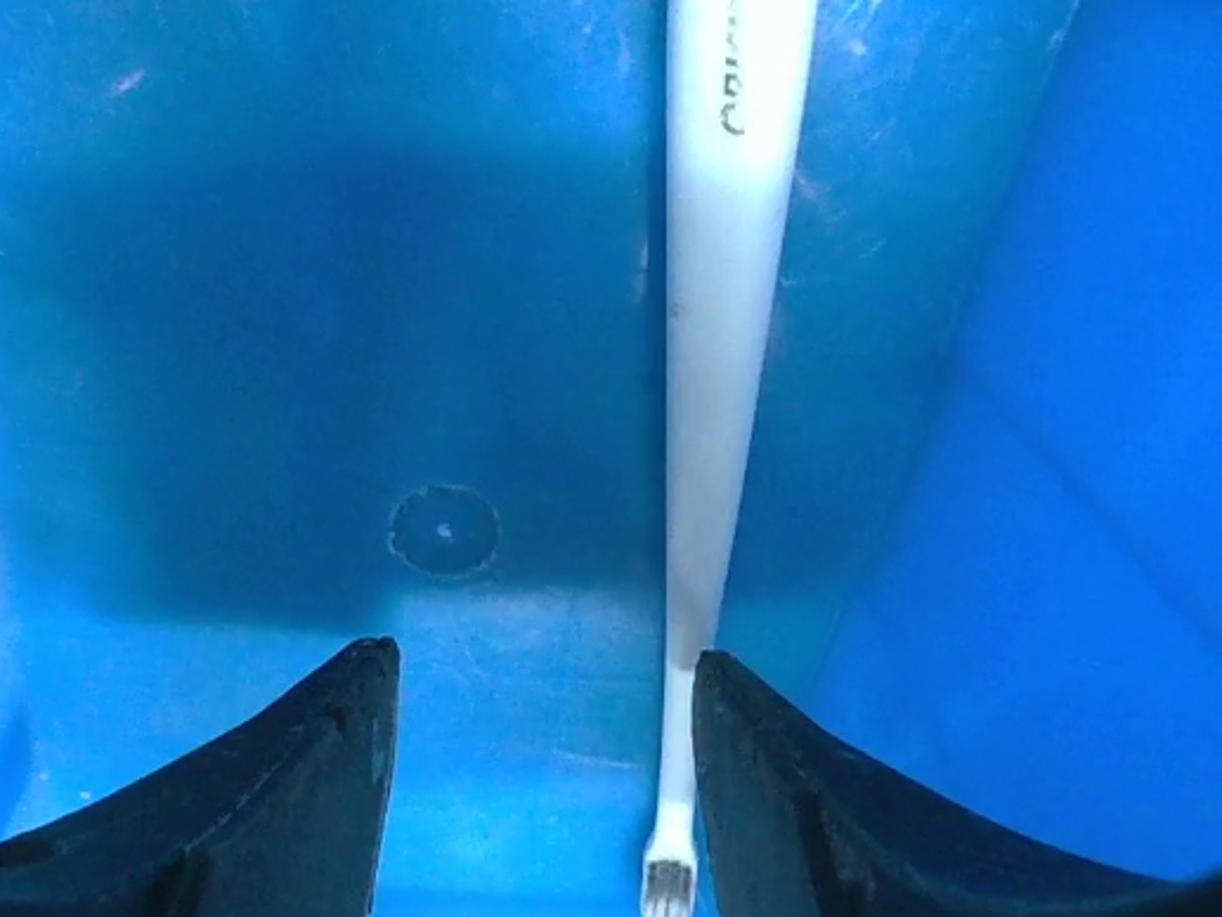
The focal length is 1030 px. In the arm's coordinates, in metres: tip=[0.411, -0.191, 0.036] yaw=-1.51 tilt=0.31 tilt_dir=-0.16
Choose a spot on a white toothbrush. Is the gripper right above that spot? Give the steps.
White toothbrush: at (738, 244)
Going straight down, the gripper lands at: (535, 621)
Offset right in the image ~ 0.024 m
Offset up in the image ~ 0.062 m
Image right, in the arm's axes = (cos(yaw), sin(yaw)) = (cos(-1.51), sin(-1.51)) = (0.061, -0.998)
Image up, in the arm's axes = (-sin(yaw), cos(yaw)) = (0.998, 0.061)
Move = offset right * image right + offset up * image up = 0.024 * (0.061, -0.998) + 0.062 * (0.998, 0.061) = (0.063, -0.020) m
Goal = tip + move = (0.411, -0.191) + (0.063, -0.020) = (0.474, -0.211) m
Length of the move = sqrt(0.063**2 + (-0.020)**2) = 0.066 m
Lined up (within 0.02 m)? 0.066 >= 0.02, so no
